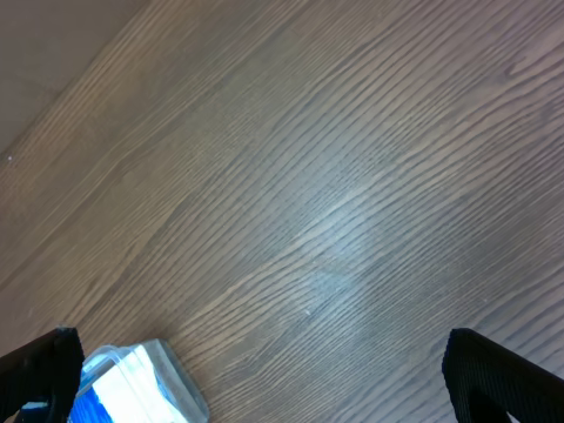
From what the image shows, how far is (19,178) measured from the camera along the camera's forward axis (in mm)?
532

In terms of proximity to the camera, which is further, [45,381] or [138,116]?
[138,116]

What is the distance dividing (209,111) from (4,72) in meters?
0.259

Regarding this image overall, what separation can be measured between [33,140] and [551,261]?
2.125 feet

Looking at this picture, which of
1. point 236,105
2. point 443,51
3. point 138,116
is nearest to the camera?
point 443,51

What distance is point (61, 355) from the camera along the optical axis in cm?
8.5

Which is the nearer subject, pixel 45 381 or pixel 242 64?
pixel 45 381

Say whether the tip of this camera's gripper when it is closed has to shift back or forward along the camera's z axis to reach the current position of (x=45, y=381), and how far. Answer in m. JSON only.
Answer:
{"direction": "back", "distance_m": 0.017}

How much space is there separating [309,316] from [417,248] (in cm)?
13.1

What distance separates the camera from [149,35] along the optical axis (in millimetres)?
490

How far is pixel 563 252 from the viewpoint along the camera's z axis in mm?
356

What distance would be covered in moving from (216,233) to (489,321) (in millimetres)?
291

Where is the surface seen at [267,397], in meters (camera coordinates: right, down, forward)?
(-0.016, 0.203, 0.414)

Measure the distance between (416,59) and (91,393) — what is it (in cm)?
51.8

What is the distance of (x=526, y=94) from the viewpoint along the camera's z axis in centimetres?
37.3

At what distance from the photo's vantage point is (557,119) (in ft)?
1.197

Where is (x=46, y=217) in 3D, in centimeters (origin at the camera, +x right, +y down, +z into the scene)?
(-33.1, 0.9, 51.3)

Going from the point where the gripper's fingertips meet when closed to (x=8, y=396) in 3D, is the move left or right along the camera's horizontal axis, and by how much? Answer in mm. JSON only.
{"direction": "left", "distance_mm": 44}

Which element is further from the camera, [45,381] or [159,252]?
[159,252]

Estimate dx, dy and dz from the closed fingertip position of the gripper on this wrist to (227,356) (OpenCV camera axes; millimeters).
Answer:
(-56, 130, 334)

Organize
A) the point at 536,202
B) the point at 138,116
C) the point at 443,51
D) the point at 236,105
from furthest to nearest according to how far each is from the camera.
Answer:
1. the point at 138,116
2. the point at 236,105
3. the point at 443,51
4. the point at 536,202

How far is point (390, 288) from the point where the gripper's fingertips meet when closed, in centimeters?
32.0

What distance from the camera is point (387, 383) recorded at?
384mm

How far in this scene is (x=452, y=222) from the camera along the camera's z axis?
1.249ft

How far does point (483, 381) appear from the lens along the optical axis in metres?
0.080

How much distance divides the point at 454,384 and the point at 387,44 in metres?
0.392

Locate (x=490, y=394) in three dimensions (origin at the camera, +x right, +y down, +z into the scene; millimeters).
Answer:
(42, 37, 79)
